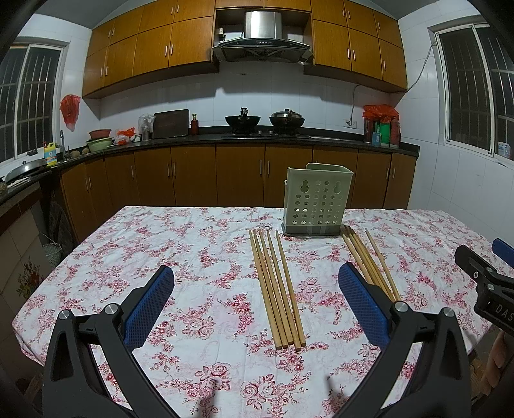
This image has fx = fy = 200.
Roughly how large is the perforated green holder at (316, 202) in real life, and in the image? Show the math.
True size ~ 15.8 cm
Edge pixels: (314, 235), (320, 163)
Apparent size = sqrt((320 - 314)**2 + (235 - 163)**2) = 72 px
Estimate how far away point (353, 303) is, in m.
0.088
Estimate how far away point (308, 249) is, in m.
0.370
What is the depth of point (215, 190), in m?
1.601
